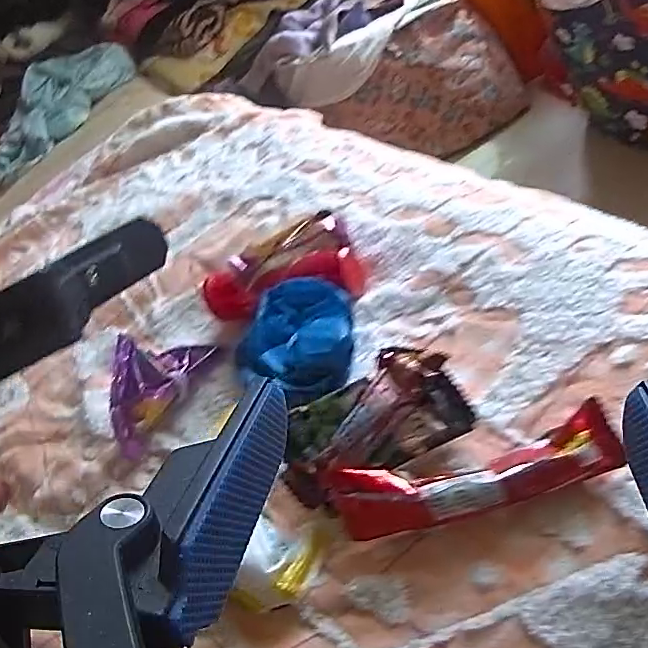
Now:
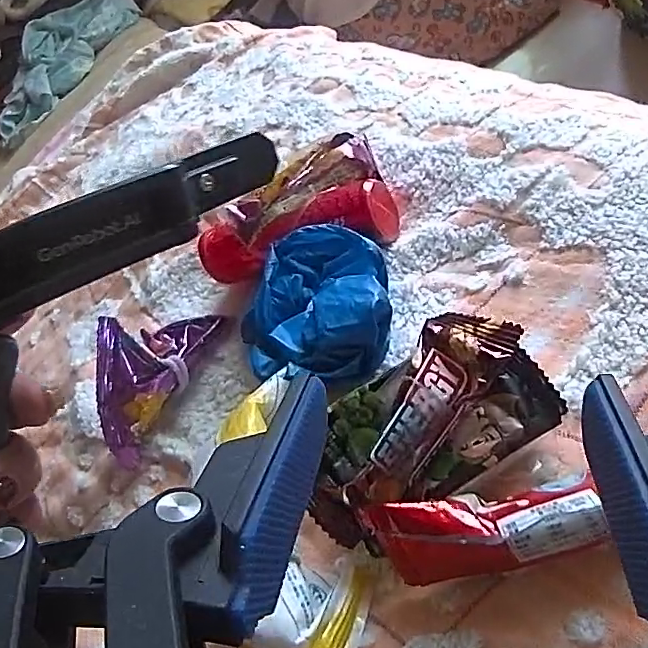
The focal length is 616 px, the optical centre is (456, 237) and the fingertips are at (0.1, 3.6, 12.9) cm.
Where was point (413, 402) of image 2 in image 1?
[365, 405]
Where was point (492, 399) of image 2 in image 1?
[424, 407]
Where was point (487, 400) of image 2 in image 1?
[420, 407]
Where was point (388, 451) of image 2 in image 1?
[345, 438]
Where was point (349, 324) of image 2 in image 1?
[322, 352]
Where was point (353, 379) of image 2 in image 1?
[322, 391]
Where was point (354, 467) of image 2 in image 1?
[319, 450]
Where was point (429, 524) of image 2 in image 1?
[371, 484]
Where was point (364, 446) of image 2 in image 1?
[328, 436]
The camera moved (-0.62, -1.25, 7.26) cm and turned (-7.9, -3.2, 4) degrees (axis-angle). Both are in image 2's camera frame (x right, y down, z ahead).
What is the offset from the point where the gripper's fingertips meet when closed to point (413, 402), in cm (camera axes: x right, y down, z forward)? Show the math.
Same point in image 1: (365, 405)
Lens distortion: small
With the camera's turn undone = (365, 405) rotated by (7.9, 3.2, -4) degrees = (411, 320)
Disparity in y = 320 − 402 = -82 px
Pixels from centre = 320 − 237 = 83 px
Depth = (focal length × move down − pixels from centre × move ahead) / disparity = (616 × (-1.25) − 83 × 7.26) / (-82) = (-770 − 602.58) / (-82) = -1372.58 / (-82) = 16.7 cm
Right of the camera = (x − centre x) × depth / focal length = (413 − 456) × 16.7 / 616 = -1.2 cm
Down from the camera = (y − centre y) × depth / focal length = (402 − 237) × 16.7 / 616 = 4.5 cm
Offset = (right, down, depth) − fingertips = (-1.2, 4.5, 16.7) − (0.1, 3.6, 12.9) = (-1.3, 0.9, 3.8) cm
Between the fingers? no
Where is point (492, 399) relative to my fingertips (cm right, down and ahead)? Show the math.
Same point in image 1: (424, 407)
Lens distortion: small
With the camera's turn undone = (424, 407) rotated by (7.9, 3.2, -4) degrees = (468, 319)
Disparity in y = 319 − 399 = -80 px
Pixels from centre = 319 − 237 = 82 px
Depth = (focal length × move down − pixels from centre × move ahead) / disparity = (616 × (-1.25) − 82 × 7.26) / (-80) = (-770 − 595.32) / (-80) = -1365.32 / (-80) = 17.1 cm
Right of the camera = (x − centre x) × depth / focal length = (492 − 456) × 17.1 / 616 = 1.0 cm
Down from the camera = (y − centre y) × depth / focal length = (399 − 237) × 17.1 / 616 = 4.5 cm
Offset = (right, down, depth) − fingertips = (1.0, 4.5, 17.1) − (0.1, 3.6, 12.9) = (0.9, 0.9, 4.2) cm
Between the fingers? no
